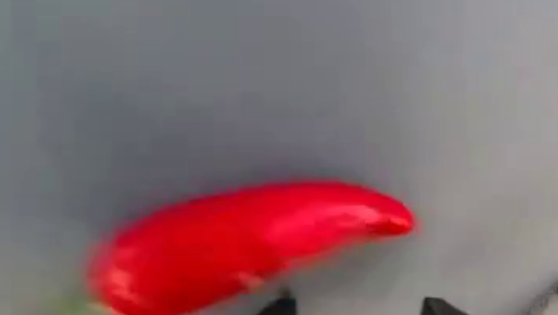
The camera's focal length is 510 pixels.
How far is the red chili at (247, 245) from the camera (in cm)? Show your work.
Physical span ≈ 1.7 cm
Edges: (228, 192), (262, 284)
Apparent span = sqrt((262 - 228)^2 + (284 - 192)^2) = 98 px
Distance = focal length * physical span / apparent span = 510 * 1.7 / 98 = 8.8 cm
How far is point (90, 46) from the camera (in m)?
0.070
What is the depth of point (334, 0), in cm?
7.2
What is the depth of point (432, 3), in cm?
7.5
